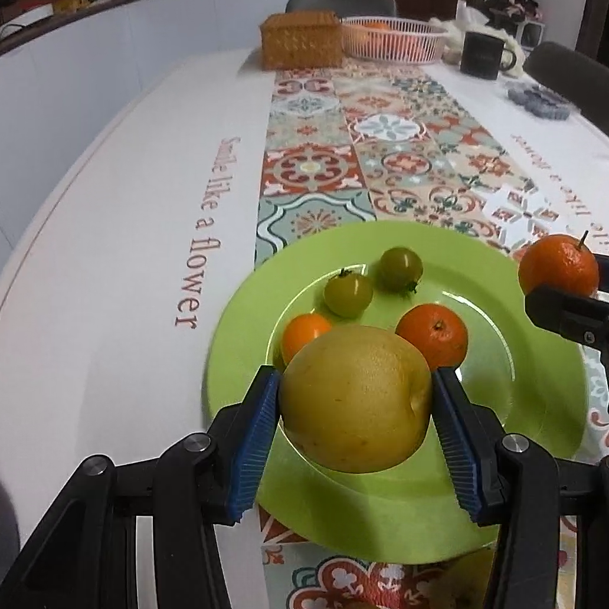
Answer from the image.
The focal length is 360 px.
Asked which side of the dark mug at (482, 55) the yellow pear at (357, 390) is on, which answer would be the truth, left or right?
=> left
If the dark mug at (482, 55) drifted to the left in the image, would it gain clearance from the yellow pear at (357, 390)?
=> no
Between saying the orange at (433, 329) is on the photo's right and saying it is on the photo's left, which is accurate, the second or the first?
=> the first
